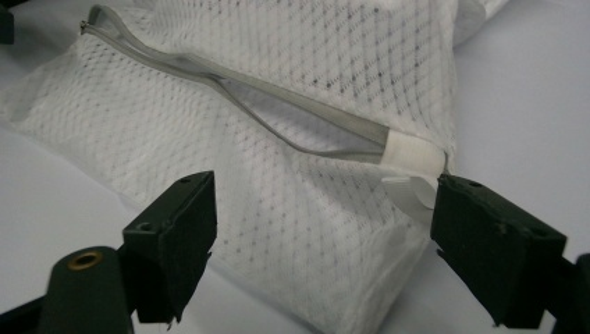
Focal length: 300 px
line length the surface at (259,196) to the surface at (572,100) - 189 mm
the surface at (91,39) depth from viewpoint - 218 mm
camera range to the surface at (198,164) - 164 mm
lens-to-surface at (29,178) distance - 171 mm
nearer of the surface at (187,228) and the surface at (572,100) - The surface at (187,228)
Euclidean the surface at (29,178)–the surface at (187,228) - 160 mm
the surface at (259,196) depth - 145 mm
